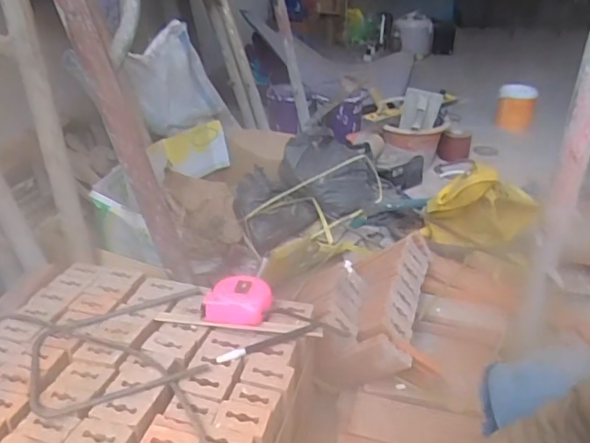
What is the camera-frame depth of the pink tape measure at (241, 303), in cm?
74.9
